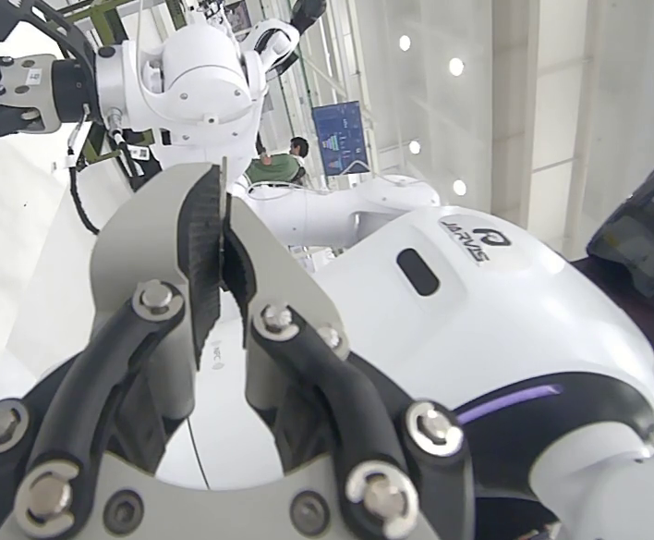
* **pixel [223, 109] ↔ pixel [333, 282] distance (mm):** 245
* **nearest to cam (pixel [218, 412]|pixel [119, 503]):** pixel [119, 503]
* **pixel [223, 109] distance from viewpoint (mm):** 348
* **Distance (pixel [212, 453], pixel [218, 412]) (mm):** 36
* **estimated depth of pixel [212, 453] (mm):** 435
